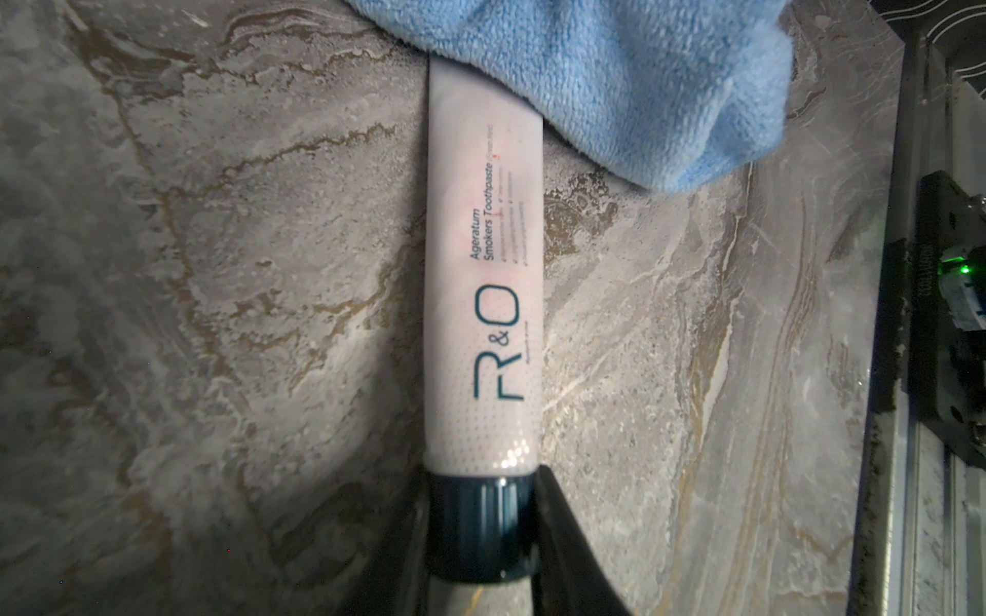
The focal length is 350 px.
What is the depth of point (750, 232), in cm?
18.5
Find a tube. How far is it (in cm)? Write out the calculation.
Position in the image: (484, 240)
Opposite edges: (480, 583), (486, 76)
Span in pixels = √((486 − 480)² + (583 − 76)²) = 507 px
Physical span ≈ 14.6 cm
Distance = focal length × physical span / span in pixels = 350 × 14.6 / 507 = 10.1 cm
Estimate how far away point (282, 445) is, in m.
0.097
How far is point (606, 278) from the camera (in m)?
0.146
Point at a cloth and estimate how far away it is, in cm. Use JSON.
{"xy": [655, 82], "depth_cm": 12.2}
